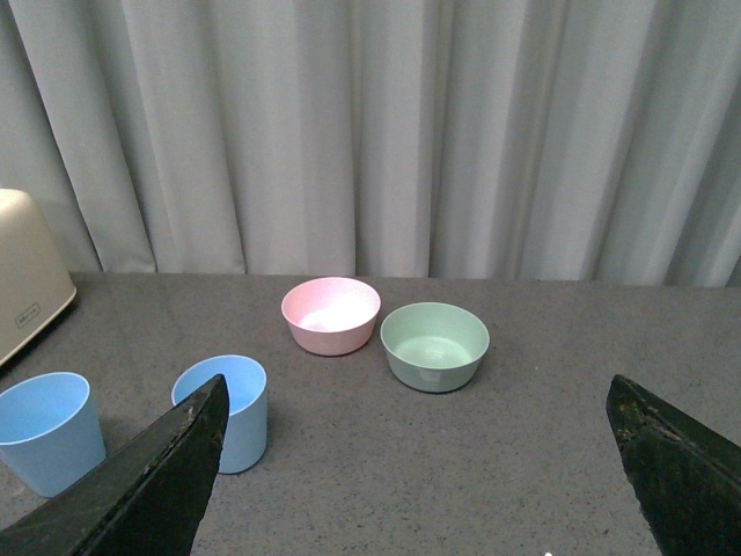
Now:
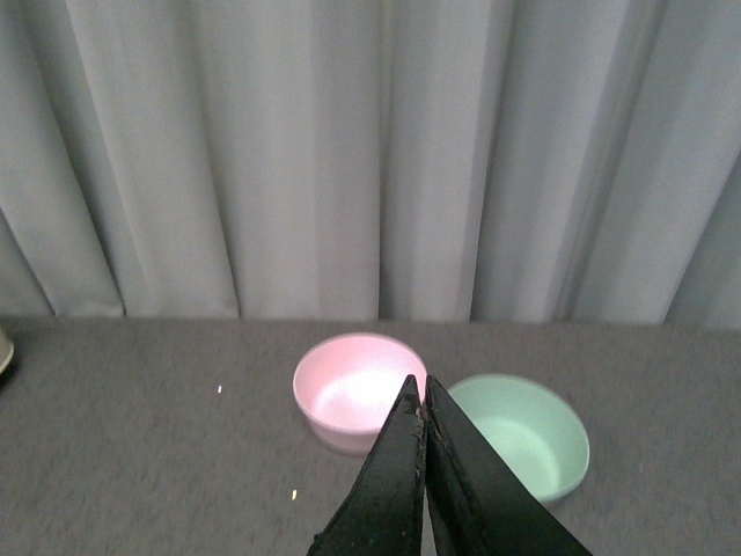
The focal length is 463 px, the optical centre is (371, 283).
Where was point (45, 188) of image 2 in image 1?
[104, 167]
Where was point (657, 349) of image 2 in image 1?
[572, 297]
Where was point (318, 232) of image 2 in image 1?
[305, 202]
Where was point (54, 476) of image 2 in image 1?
[111, 366]
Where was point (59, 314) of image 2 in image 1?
[107, 270]
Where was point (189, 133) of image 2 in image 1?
[210, 127]
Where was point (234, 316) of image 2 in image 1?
[241, 273]
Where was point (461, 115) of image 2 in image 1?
[408, 112]
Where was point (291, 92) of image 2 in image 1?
[283, 96]
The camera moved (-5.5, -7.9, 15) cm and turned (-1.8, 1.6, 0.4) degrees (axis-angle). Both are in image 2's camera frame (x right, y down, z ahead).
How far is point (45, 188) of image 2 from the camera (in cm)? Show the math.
Same point in image 1: (104, 167)
Lens distortion: small
Without the rotation = (104, 167) rotated by (1.8, -1.6, -0.4) degrees = (83, 151)
Shift in x = 83 − 45 = 38 px
Pixels from centre = 83 − 371 = -288 px
Depth = (focal length × move right − pixels from centre × move ahead) ÷ shift = (463 × (-5.5) − (-288) × 15) ÷ 38 = (-2546.5 − (-4320)) ÷ 38 = 1773.5 ÷ 38 = 46.7 cm
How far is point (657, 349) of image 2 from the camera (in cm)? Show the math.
Same point in image 1: (572, 297)
Lens distortion: small
Without the rotation = (572, 297) rotated by (1.8, -1.6, -0.4) degrees = (557, 281)
Shift in x = 557 − 657 = -100 px
Pixels from centre = 557 − 371 = 186 px
Depth = (focal length × move right − pixels from centre × move ahead) ÷ shift = (463 × (-5.5) − 186 × 15) ÷ (-100) = (-2546.5 − 2790) ÷ (-100) = -5336.5 ÷ (-100) = 53.4 cm
